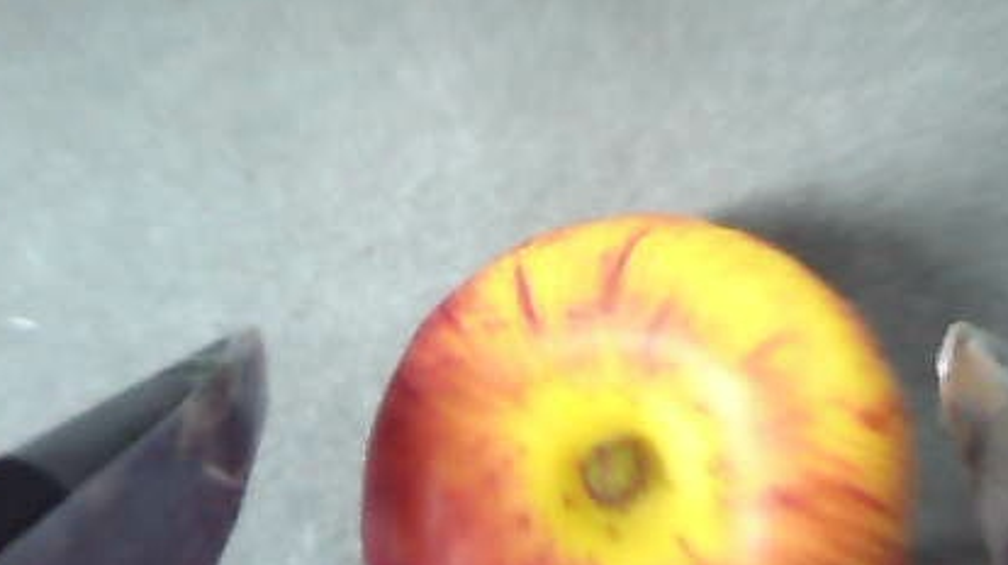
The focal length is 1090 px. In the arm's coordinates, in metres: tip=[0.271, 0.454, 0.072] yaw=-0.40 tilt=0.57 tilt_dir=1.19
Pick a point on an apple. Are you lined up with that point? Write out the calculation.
Apple: pixel (636, 463)
Where the gripper would land: (610, 357)
Offset right in the picture ≈ 0.004 m
Offset up in the picture ≈ -0.011 m
Picture right, in the arm's axes = (cos(yaw), sin(yaw)) = (cos(-0.40), sin(-0.40)) = (0.921, -0.389)
Picture up, in the arm's axes = (-sin(yaw), cos(yaw)) = (0.389, 0.921)
Move = offset right × picture right + offset up × picture up = 0.004 × (0.921, -0.389) + (-0.011) × (0.389, 0.921) = (-0.001, -0.012) m
New position = tip + move = (0.271, 0.454) + (-0.001, -0.012) = (0.270, 0.442) m
Distance to move = √((-0.001)² + (-0.012)²) = 0.012 m
Lined up (within 0.02 m)? 0.012 < 0.02, so yes
